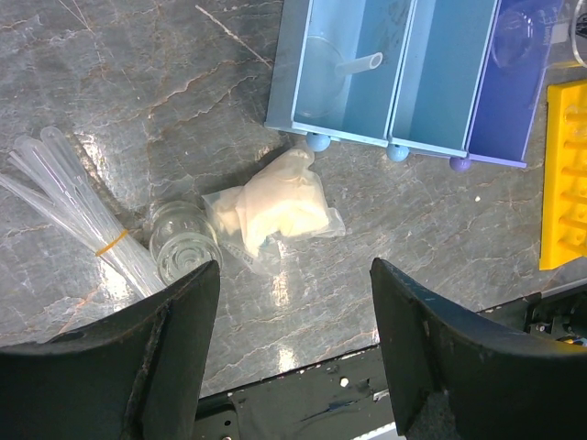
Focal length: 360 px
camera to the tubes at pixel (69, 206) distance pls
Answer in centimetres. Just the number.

23.3

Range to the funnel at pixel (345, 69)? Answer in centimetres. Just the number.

24.4

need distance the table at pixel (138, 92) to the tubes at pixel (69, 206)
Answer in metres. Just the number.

0.095

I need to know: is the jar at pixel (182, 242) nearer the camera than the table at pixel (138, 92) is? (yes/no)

yes

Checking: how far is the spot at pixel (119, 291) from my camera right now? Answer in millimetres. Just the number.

289

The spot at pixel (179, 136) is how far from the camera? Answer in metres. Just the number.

0.277

